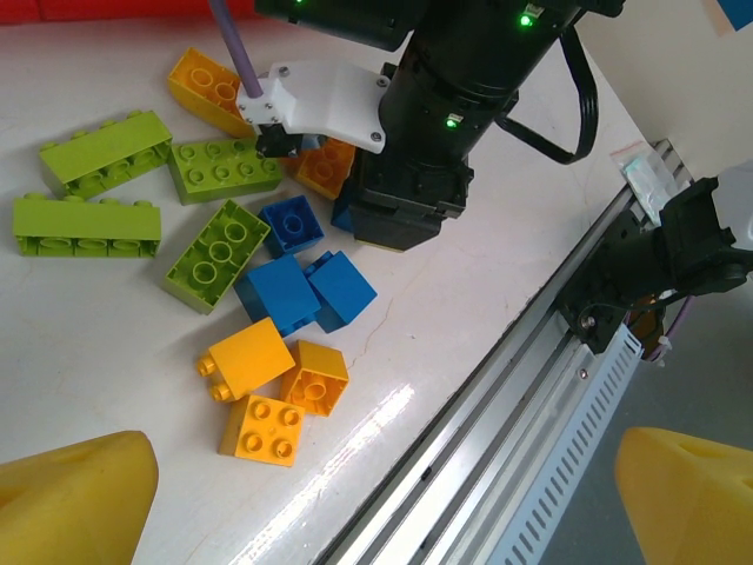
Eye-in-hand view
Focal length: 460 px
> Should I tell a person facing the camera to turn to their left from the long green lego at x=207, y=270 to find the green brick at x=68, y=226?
No
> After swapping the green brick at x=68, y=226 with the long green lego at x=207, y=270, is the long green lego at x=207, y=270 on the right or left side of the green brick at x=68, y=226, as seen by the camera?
Left
